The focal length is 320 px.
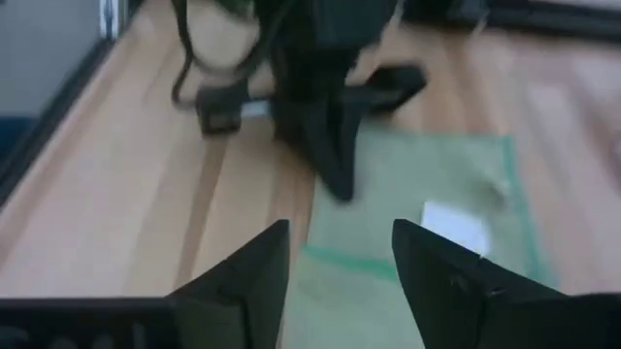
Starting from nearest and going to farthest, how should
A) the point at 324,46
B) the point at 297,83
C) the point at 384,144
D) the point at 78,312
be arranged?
1. the point at 78,312
2. the point at 324,46
3. the point at 297,83
4. the point at 384,144

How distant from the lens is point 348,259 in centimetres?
22.4

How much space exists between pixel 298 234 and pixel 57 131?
8.57 inches

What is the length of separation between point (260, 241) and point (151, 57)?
1.020 feet

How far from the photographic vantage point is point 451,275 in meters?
0.07

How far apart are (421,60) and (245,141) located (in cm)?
22.8

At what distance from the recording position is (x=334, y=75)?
0.23 metres

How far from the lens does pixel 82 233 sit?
21.4 centimetres

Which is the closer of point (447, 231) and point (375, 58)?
point (447, 231)

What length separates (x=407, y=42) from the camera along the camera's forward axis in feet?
1.24

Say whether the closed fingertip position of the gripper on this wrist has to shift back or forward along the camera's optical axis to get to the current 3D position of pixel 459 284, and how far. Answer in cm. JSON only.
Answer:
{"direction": "back", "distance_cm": 4.2}

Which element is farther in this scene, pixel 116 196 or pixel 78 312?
pixel 116 196

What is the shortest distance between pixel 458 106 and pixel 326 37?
203mm

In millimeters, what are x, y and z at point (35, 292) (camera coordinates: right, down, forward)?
(-169, 72, 192)

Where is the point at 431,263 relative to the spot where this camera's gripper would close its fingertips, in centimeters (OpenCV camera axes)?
(2.0, 0.3, -3.0)

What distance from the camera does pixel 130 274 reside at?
203 mm

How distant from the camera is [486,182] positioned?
27.4 cm

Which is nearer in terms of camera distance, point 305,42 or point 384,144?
point 305,42

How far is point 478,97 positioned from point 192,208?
30.7 centimetres

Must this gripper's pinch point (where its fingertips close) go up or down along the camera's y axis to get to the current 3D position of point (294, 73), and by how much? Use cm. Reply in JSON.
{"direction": "up", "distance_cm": 9.1}

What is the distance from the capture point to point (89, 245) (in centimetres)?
21.0

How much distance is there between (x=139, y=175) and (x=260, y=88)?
0.451 ft

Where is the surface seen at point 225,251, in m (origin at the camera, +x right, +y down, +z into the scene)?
(-0.059, 0.052, 0.218)

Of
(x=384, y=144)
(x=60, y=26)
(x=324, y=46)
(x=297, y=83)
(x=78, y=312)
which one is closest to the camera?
(x=78, y=312)

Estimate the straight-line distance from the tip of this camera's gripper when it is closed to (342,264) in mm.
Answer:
121

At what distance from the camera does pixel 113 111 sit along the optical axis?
27.5cm

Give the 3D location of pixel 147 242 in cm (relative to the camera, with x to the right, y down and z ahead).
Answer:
(-11.2, 4.6, 21.5)
